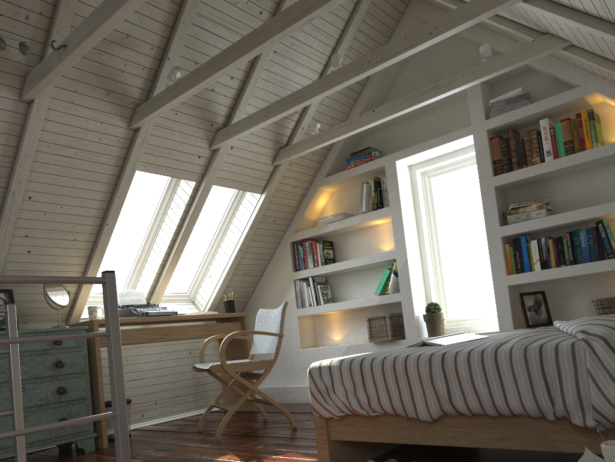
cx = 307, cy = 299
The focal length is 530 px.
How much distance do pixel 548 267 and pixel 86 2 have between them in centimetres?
294

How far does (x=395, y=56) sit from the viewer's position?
2620 mm

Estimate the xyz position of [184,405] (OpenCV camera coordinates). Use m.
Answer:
(-1.02, 0.88, 4.41)

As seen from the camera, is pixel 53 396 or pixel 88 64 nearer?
pixel 88 64

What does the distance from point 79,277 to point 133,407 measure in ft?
8.80

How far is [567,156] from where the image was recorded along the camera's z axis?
10.4ft

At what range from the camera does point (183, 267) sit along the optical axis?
4.51 meters

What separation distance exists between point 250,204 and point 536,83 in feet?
7.23

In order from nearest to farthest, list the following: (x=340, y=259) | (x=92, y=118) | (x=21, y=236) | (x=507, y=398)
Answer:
(x=507, y=398) < (x=92, y=118) < (x=21, y=236) < (x=340, y=259)

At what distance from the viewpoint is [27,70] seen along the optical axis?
8.46 feet

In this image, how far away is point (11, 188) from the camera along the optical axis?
2858mm

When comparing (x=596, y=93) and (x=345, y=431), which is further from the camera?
(x=596, y=93)

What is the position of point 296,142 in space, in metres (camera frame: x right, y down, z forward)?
(-0.08, -1.18, 3.97)

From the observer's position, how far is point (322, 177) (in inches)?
172

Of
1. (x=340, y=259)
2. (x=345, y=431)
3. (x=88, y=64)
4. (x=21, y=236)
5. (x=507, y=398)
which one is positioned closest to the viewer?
(x=507, y=398)

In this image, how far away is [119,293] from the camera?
387 centimetres

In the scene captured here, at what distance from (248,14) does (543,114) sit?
75.4 inches

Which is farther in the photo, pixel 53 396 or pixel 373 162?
pixel 373 162

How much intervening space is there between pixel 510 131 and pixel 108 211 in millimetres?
2631

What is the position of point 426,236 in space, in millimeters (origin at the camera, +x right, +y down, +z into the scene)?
(911, -486, 4038)

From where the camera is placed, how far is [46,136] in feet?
9.31

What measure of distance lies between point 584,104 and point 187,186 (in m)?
2.62

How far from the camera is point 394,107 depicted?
3.32 meters
